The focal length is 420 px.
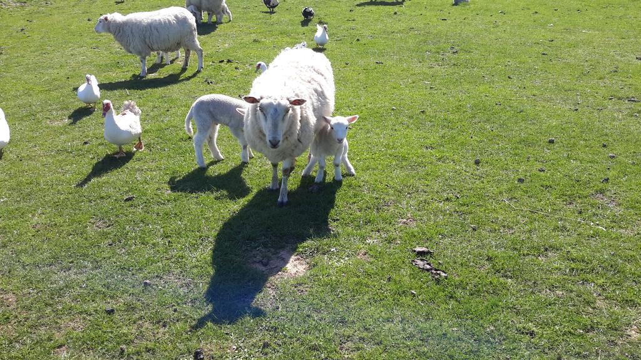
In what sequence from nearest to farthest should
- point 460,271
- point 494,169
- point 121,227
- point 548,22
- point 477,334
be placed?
1. point 477,334
2. point 460,271
3. point 121,227
4. point 494,169
5. point 548,22

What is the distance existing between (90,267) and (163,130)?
14.0 feet

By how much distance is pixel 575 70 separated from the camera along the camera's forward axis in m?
11.7

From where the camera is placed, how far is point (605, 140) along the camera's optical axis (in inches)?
314

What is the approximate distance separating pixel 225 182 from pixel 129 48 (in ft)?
25.7

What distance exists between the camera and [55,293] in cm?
485

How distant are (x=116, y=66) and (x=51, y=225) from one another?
349 inches

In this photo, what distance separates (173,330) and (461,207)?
13.9 ft

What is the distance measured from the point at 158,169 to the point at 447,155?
5.20m

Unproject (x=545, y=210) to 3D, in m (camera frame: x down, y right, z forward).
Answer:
(0.44, 3.29, 6.14)

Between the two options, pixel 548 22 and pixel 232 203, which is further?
pixel 548 22

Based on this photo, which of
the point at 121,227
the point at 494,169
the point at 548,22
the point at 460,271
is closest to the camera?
the point at 460,271

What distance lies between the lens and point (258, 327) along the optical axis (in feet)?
14.4

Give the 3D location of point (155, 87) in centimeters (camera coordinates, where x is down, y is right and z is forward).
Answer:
(-254, -450, 1145)

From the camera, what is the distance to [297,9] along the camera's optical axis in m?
19.8

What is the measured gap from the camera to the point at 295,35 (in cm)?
1583

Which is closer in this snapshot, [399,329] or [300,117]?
[399,329]

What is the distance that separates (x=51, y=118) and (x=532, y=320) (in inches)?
408

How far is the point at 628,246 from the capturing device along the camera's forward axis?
5359 mm

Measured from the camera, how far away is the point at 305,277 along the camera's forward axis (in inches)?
198

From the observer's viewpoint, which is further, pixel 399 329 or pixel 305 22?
pixel 305 22

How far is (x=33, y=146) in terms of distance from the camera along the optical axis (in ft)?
27.6

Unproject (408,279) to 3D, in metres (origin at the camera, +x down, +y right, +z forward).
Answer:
(1.17, 1.03, 4.94)
